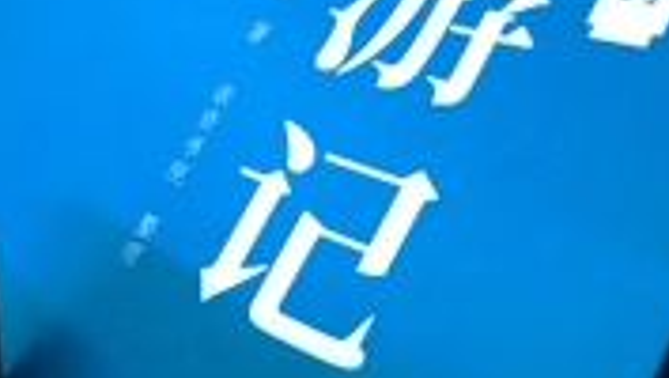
(1) Give the depth of the spot at pixel (485, 319) relative to the camera.
A. 88 millimetres
B. 125 millimetres
Solution: A.
(2) distance camera the spot at pixel (1, 100)
A. 57 millimetres
B. 28 millimetres
C. 116 millimetres
Solution: C.
(3) How far is the spot at pixel (153, 270) from me, looking through this camera?
A. 31 millimetres
B. 103 millimetres
C. 56 millimetres
Solution: B.
(4) Compared with the spot at pixel (202, 54), is the spot at pixel (512, 345) closer to the camera?
A. No
B. Yes
Solution: B.
